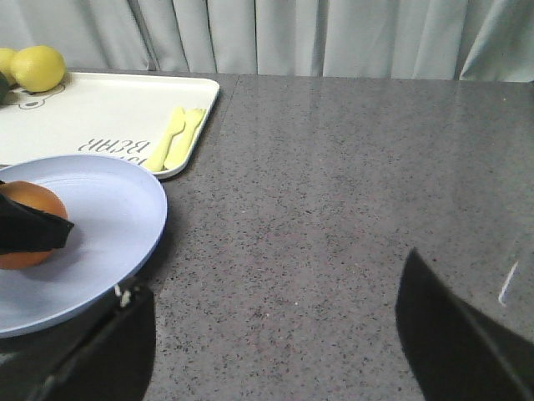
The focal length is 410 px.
- how far ahead of the gripper tips is the plate near column 113, row 200 along its axis
[A] 5 in [B] 12 in [C] 2 in
- B
- Left or right of the claw is the plate near column 113, row 200?
[A] left [B] right
- A
